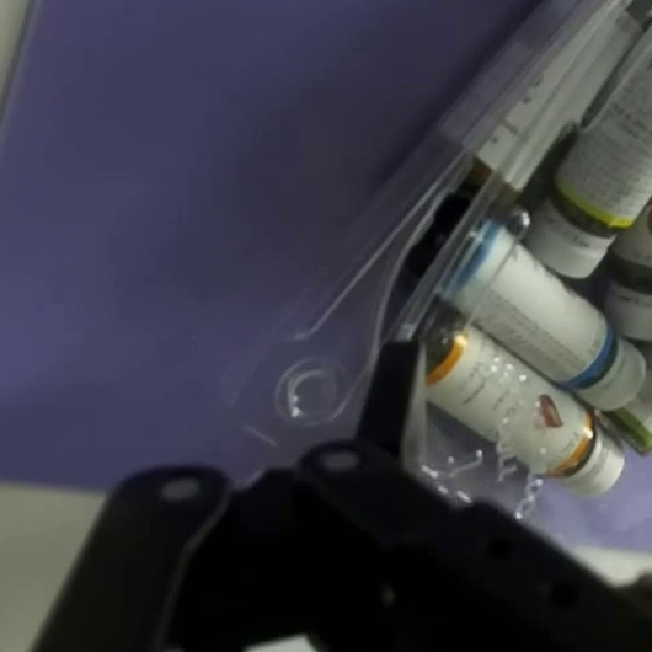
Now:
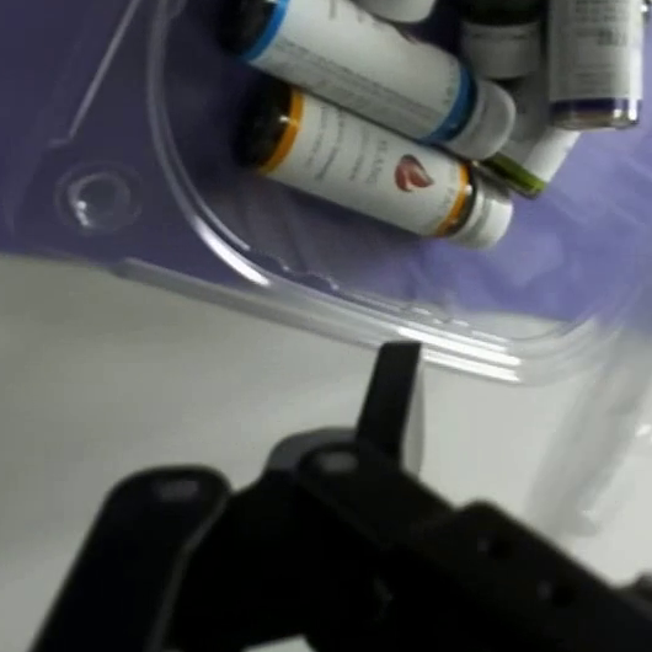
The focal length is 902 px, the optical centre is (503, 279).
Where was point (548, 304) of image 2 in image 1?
[646, 531]
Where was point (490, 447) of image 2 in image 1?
out of view
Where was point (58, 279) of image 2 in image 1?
hidden
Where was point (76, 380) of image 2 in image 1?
hidden
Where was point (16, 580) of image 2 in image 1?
out of view
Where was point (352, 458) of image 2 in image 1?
on the gripper
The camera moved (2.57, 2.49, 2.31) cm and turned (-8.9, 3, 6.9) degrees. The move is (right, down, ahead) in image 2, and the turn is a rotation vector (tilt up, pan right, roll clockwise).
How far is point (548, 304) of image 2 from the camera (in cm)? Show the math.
Match in image 1: (646, 531)
Lens distortion: small
Corrected for the turn = (646, 531) rotated by (8.9, -3, -6.9) degrees = (614, 369)
Disparity in x = 614 - 548 = 66 px
Pixels from centre = 614 - 503 = 111 px
Depth = (focal length · move right - pixels from centre · move ahead) / disparity = (902 · 2.57 - 111 · 2.31) / 66 = (2318.14 - 256.41) / 66 = 2061.73 / 66 = 31.2 cm
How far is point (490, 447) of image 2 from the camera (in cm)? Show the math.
Match in image 1: out of view, so can't triangulate
Estimated depth ≈ 33.1 cm
